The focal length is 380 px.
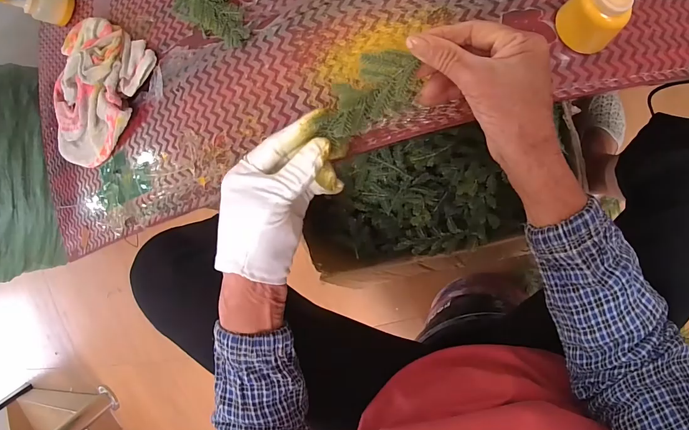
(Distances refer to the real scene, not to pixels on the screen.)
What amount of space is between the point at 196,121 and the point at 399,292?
1.852 feet

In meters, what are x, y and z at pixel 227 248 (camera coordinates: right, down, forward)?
(-0.088, 0.025, 0.278)

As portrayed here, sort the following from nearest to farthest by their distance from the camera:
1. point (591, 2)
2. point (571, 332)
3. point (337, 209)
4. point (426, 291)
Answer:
1. point (591, 2)
2. point (571, 332)
3. point (337, 209)
4. point (426, 291)

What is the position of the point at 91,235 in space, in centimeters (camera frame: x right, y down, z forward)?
(-44.6, 3.1, 55.9)

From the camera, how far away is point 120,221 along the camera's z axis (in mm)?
515

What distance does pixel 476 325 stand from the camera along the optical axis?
50.0cm

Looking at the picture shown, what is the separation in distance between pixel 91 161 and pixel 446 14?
0.554m

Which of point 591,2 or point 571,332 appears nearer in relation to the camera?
point 591,2

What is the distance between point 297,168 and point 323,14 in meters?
0.193

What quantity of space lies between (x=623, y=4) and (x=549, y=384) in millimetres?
330

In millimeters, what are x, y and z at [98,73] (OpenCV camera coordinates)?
(-350, -192, 425)

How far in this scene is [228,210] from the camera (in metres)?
0.281

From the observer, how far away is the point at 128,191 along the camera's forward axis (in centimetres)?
49.8

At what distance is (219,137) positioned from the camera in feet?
1.399

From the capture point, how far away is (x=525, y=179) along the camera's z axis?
0.226 m

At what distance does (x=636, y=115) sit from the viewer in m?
0.565

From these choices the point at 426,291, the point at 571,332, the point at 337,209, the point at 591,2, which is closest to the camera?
the point at 591,2

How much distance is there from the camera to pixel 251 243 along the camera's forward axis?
10.57 inches

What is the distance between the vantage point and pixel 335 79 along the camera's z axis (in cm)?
37.1

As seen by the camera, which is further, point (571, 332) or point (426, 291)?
point (426, 291)

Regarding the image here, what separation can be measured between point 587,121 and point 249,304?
65.2 centimetres

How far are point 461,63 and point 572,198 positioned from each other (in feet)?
0.379
